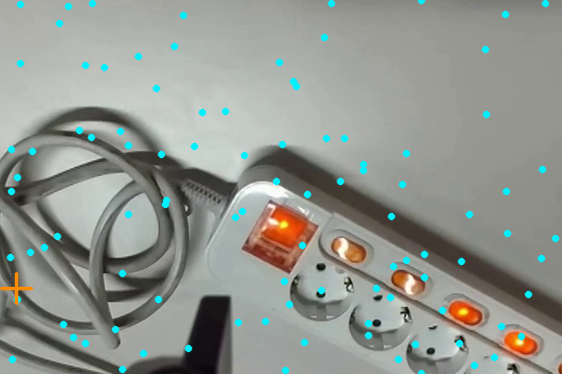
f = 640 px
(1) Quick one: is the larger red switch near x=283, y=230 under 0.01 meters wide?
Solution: no
